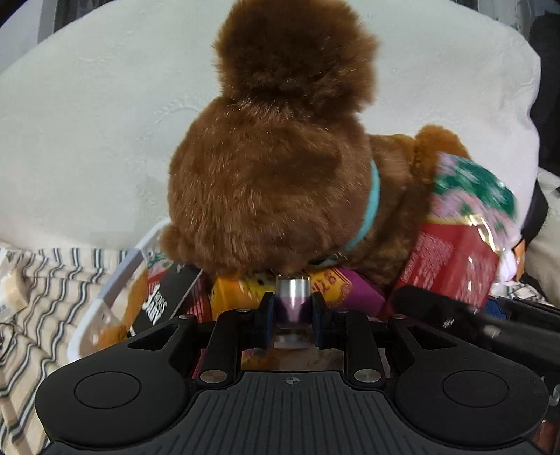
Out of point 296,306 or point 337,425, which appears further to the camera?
point 296,306

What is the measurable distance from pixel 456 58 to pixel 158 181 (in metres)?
0.502

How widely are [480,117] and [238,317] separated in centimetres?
43.9

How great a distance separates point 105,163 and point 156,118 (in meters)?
0.120

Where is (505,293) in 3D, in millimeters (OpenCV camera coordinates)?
(362, 96, 317)

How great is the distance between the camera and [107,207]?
36.3cm

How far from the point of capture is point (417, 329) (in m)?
0.081

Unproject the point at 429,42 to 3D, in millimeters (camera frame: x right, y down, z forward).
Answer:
(205, -286, 262)

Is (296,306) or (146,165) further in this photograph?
(146,165)

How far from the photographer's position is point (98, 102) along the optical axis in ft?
0.949

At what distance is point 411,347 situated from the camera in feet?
0.232

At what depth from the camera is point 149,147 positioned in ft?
1.076

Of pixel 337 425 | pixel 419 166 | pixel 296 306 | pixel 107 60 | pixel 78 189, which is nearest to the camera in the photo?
pixel 337 425

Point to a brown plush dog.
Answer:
(273, 182)

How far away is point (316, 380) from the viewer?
0.060 metres

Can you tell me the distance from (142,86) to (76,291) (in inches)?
14.24

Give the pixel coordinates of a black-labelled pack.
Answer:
(168, 301)

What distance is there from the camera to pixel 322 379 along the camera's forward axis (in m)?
0.061

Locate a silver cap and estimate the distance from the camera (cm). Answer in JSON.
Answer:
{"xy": [292, 292], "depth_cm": 11.9}

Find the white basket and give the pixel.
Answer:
(105,291)

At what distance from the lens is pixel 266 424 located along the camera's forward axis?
0.148 feet
